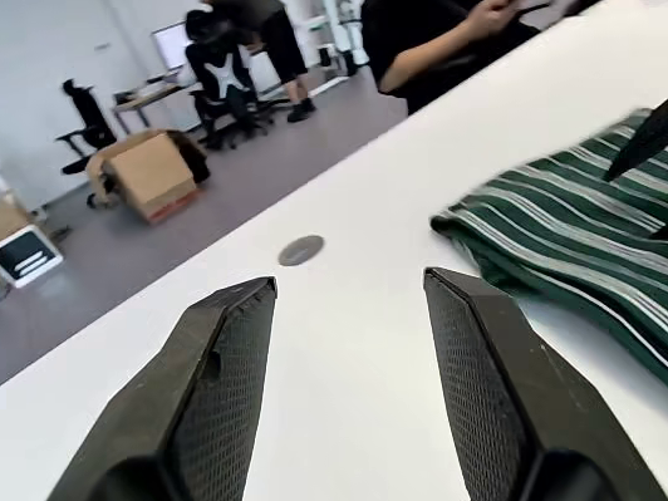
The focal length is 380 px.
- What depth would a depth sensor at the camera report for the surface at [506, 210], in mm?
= 334
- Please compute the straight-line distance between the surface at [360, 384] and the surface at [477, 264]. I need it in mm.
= 135
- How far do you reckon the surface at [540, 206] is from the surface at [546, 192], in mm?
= 22
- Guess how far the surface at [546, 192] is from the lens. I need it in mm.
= 337
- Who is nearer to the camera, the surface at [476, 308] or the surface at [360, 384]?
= surface at [476, 308]
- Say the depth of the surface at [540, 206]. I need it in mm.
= 324
